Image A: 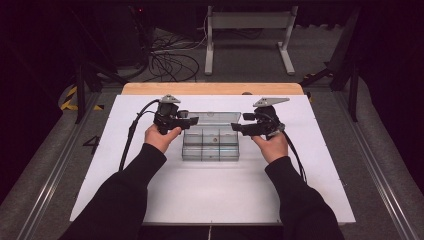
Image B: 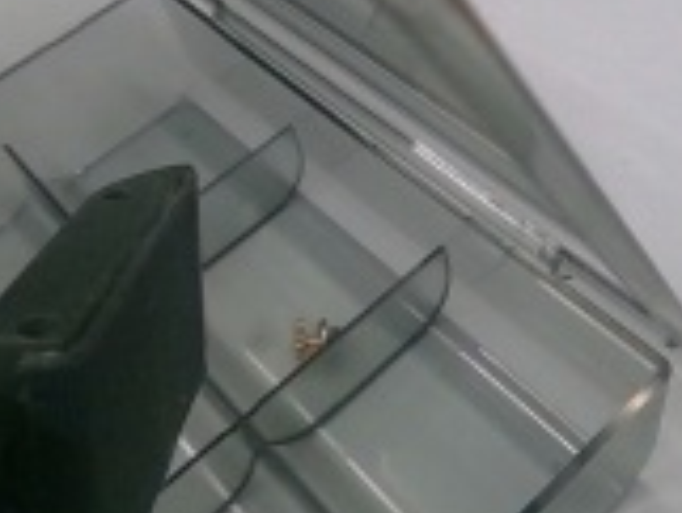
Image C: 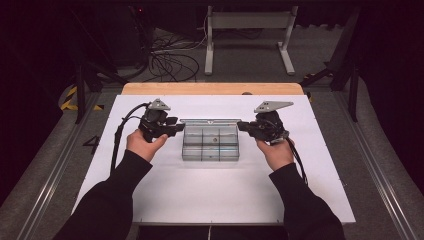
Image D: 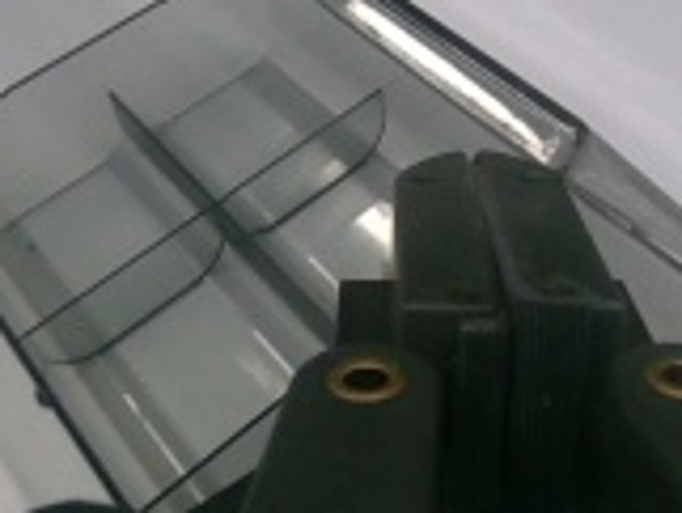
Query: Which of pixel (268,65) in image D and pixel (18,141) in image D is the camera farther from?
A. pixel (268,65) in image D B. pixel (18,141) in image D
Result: A
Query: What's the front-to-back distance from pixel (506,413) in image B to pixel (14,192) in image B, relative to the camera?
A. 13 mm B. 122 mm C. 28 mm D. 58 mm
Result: D
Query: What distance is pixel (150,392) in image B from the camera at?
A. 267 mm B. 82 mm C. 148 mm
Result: B
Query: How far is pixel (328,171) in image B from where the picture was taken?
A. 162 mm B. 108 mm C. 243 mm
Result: C
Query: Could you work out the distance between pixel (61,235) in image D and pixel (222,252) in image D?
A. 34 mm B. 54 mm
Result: B
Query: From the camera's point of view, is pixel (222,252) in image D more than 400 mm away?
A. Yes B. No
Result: B
